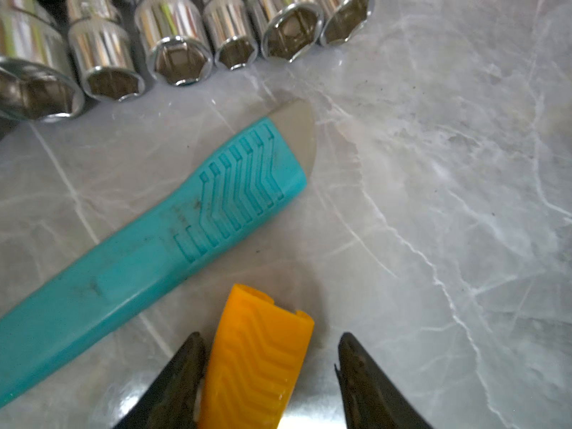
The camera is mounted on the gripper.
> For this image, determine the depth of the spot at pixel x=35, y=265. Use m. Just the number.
0.086
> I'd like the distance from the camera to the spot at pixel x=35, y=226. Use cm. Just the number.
8.8
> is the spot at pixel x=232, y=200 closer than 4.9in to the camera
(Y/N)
Y
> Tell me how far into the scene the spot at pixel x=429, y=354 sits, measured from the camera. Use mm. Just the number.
118
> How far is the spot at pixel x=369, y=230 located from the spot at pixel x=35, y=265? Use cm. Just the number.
14.0
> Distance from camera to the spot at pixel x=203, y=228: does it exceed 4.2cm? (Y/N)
Y
